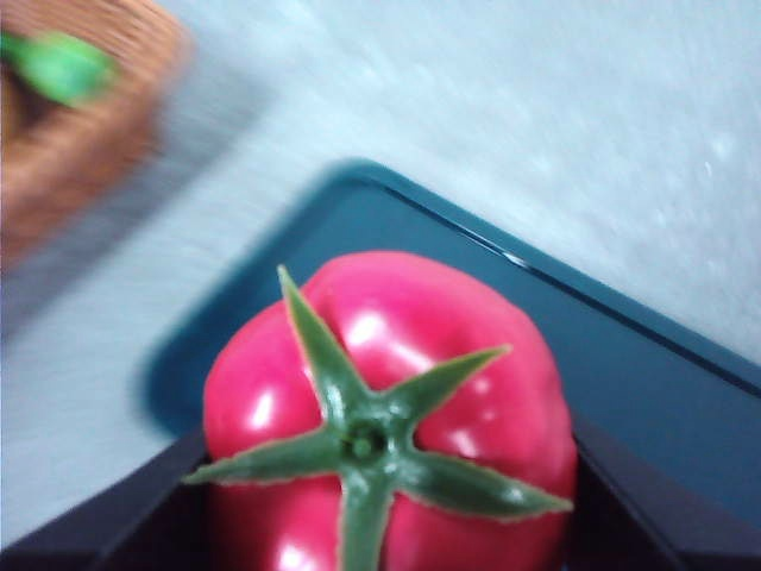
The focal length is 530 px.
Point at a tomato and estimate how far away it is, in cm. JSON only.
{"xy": [402, 314], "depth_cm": 8.1}
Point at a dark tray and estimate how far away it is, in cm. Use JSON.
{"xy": [661, 389], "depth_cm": 22.7}
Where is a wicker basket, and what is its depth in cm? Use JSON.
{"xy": [73, 151], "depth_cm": 22.6}
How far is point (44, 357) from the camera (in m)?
0.243
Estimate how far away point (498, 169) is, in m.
0.288
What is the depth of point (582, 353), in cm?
23.5
